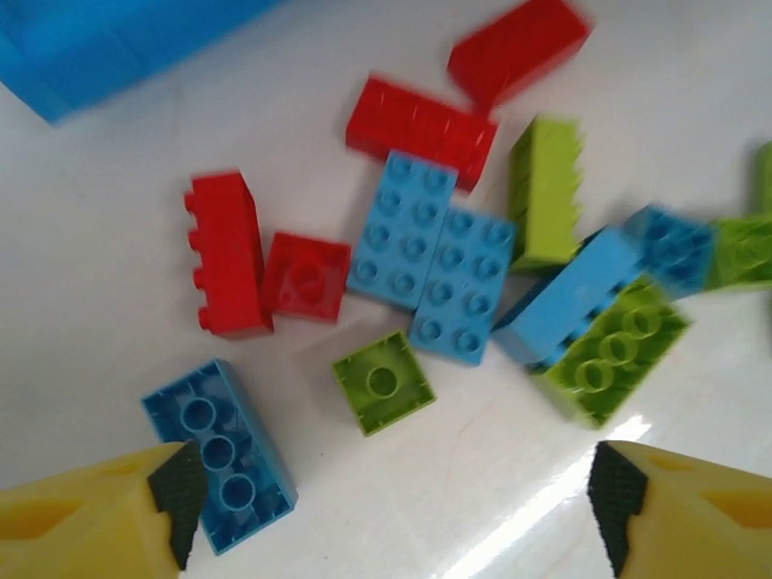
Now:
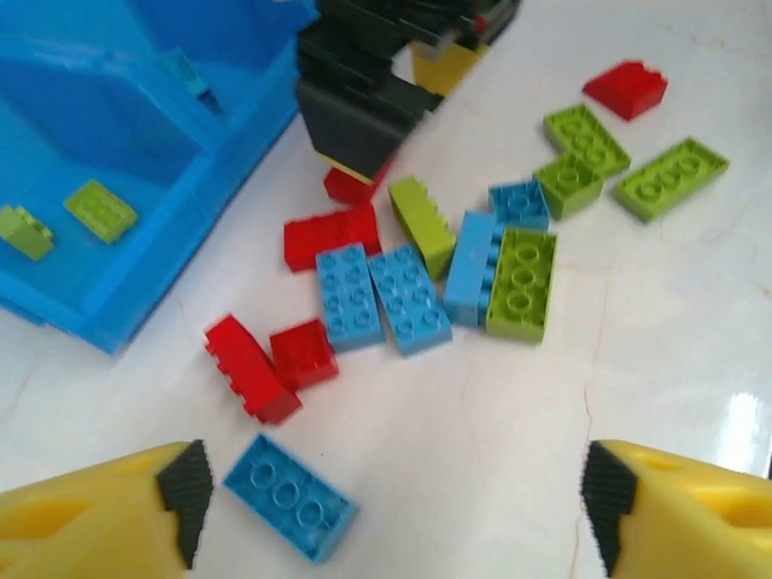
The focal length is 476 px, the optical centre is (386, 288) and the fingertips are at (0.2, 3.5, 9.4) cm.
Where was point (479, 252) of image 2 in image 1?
[588, 296]
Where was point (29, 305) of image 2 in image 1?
out of view
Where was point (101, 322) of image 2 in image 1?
[49, 78]
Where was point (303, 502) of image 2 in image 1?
[233, 471]
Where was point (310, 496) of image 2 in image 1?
[244, 466]
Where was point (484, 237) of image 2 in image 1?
[607, 279]
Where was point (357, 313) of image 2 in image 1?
[401, 270]
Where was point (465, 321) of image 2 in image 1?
[512, 351]
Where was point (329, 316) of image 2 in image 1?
[365, 252]
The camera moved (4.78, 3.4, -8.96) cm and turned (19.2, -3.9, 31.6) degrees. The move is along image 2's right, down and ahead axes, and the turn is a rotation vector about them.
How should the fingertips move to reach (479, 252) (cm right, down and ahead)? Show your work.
In image 1: (588, 296)
Lens distortion: small
Without the rotation = (588, 296) rotated by (-19.2, 3.9, -31.6) degrees = (648, 331)
Shift in x = 648 - 479 = 169 px
Pixels from centre = 648 - 386 = 262 px
Depth = (focal length · move right - pixels from centre · move ahead) / shift = (476 · 4.78 - 262 · (-8.96)) / 169 = (2275.28 - (-2347.52)) / 169 = 4622.8 / 169 = 27.4 cm
Right of the camera = (x - centre x) · depth / focal length = (479 - 386) · 27.4 / 476 = 5.4 cm
Down from the camera = (y - centre y) · depth / focal length = (252 - 288) · 27.4 / 476 = -2.1 cm
From the fingertips = (right, down, depth) - fingertips = (5.4, -2.1, 27.4) - (0.2, 3.5, 9.4) = (5.2, -5.6, 18.0) cm
Would the fingertips close on that exact spot? no
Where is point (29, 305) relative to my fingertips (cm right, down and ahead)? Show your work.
In image 1: out of view, so can't triangulate
Estimated depth ≈ 25.0 cm
Right of the camera ≈ -19.0 cm
Down from the camera ≈ 0.9 cm
From the fingertips = (right, down, depth) - fingertips = (-19.0, 0.9, 25.0) - (0.2, 3.5, 9.4) = (-19.2, -2.6, 15.6) cm
Would the fingertips close on that exact spot? no
